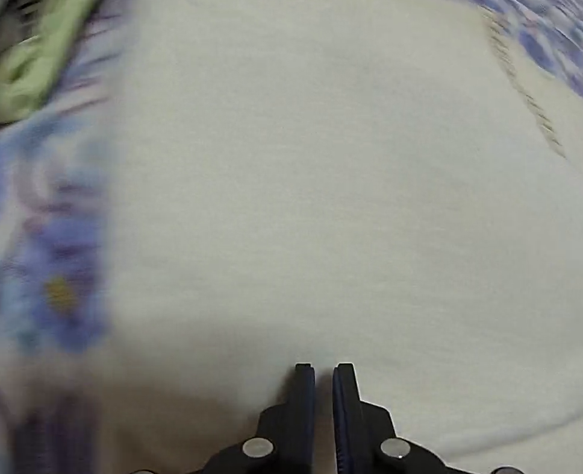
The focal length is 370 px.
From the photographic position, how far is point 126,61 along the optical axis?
138 mm

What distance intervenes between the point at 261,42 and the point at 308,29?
28 millimetres

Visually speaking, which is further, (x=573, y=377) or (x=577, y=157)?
(x=577, y=157)

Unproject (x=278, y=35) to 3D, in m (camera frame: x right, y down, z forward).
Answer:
(-0.007, -0.096, 0.159)

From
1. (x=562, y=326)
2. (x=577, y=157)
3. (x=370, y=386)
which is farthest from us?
(x=577, y=157)

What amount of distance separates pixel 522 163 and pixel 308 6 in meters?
0.146

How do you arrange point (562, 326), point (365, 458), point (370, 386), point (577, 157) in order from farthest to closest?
1. point (577, 157)
2. point (562, 326)
3. point (370, 386)
4. point (365, 458)

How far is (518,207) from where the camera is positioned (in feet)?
0.547

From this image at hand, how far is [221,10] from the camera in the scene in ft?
0.516

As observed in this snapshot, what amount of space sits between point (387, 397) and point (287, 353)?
0.133ft

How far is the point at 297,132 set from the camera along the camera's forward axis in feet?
0.467

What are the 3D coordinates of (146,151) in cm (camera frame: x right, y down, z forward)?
(-5.3, -3.3, 12.7)

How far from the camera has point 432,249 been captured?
142 mm

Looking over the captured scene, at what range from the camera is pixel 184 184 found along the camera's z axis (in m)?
0.126

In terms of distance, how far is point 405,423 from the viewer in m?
0.118

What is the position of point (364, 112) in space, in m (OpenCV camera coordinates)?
(0.031, -0.055, 0.155)

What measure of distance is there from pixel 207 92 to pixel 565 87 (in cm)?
28.4

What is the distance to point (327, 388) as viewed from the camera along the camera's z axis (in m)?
0.115

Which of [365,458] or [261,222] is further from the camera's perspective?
[261,222]

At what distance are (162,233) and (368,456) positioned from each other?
3.70 inches

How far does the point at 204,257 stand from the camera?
0.122 metres

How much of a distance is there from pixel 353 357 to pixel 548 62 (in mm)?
299
